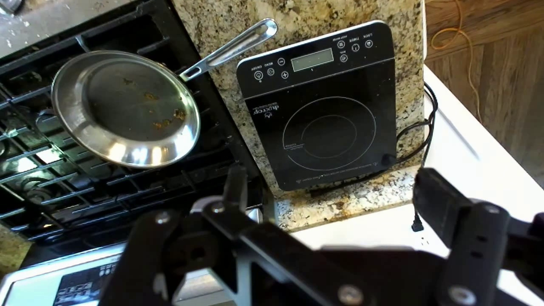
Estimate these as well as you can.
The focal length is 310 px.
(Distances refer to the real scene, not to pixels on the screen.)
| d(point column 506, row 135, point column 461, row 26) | 93 cm. |
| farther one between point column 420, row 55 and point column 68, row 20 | Point column 420, row 55. |
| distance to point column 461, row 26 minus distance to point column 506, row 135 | -49 cm. |
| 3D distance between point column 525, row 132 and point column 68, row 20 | 253 cm. |
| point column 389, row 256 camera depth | 9 cm. |
